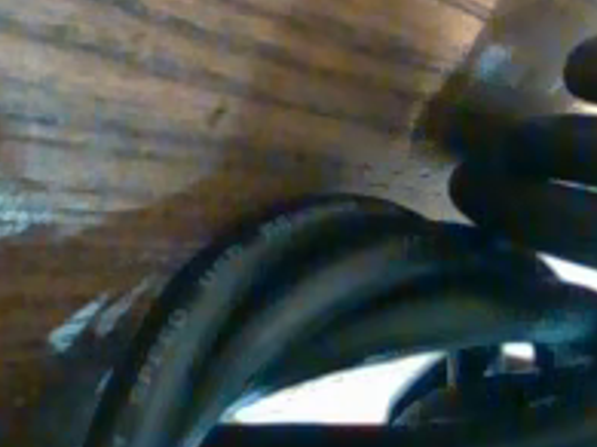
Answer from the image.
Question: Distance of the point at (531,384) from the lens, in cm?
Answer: 11.4 centimetres.

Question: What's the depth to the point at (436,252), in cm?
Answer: 9.9 centimetres.

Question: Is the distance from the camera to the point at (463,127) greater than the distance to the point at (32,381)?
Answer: Yes.

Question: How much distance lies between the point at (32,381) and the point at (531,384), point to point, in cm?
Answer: 5.7 centimetres.

